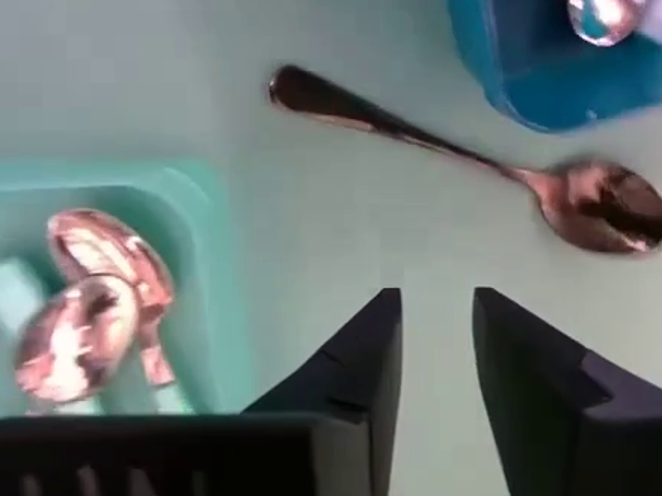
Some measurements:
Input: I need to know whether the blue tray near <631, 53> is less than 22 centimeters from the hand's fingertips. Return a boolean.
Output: true
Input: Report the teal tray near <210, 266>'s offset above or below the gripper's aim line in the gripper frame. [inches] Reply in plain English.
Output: The TCP, moving up or down in gripper coordinates to center on the teal tray near <210, 266>, needs to go 1.2 inches down.
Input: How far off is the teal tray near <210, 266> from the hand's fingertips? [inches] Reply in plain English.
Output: Measured at the fingertips, my distance to the teal tray near <210, 266> is 5.3 inches.
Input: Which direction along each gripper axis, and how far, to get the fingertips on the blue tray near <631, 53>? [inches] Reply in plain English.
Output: Measured from the fingertips in the gripper frame, the blue tray near <631, 53> lies 3.2 inches right, 2.1 inches up and 4.5 inches forward.
